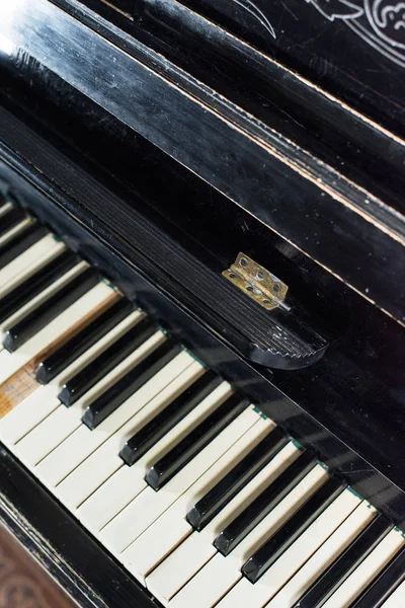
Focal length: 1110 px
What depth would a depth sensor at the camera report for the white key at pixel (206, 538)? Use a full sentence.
The camera sees the white key at pixel (206, 538) at a depth of 0.778 m.

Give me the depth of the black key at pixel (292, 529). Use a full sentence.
The black key at pixel (292, 529) sits 0.773 m from the camera.

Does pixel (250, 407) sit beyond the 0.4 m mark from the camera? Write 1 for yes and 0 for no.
1

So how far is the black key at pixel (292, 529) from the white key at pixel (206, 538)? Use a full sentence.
In the real scene, the black key at pixel (292, 529) and the white key at pixel (206, 538) are separated by 0.061 m, point to point.

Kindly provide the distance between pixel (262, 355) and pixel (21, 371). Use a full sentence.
A string stretched from pixel (262, 355) to pixel (21, 371) would measure 0.209 m.

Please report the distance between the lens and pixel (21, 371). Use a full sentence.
Relative to the camera, pixel (21, 371) sits at a depth of 0.847 m.

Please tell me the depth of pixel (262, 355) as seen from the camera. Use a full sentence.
The z-distance from the camera to pixel (262, 355) is 0.739 m.

